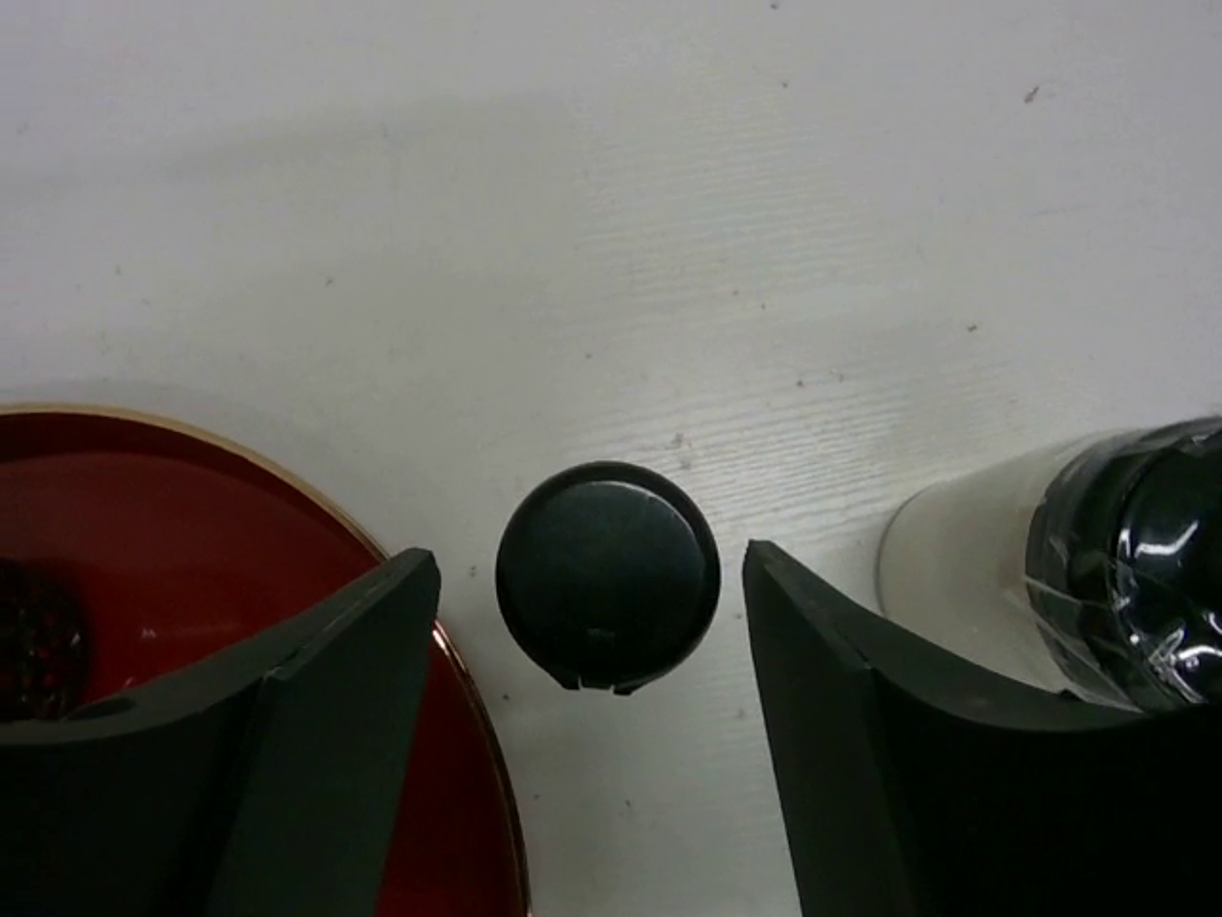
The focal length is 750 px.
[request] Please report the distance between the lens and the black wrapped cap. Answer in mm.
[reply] 126 mm
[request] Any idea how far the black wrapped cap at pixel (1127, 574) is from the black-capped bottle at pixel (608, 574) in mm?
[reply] 89 mm
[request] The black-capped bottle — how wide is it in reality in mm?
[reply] 41 mm
